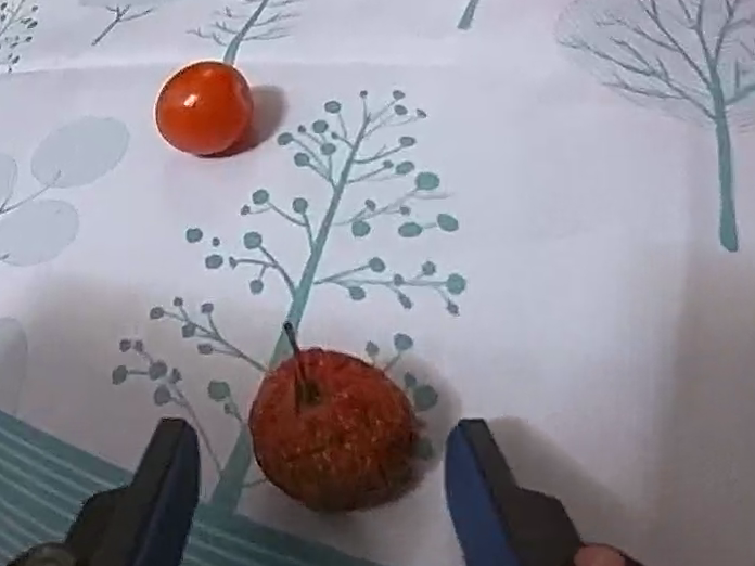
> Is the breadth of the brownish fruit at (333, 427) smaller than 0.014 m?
No
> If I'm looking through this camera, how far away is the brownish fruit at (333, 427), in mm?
114
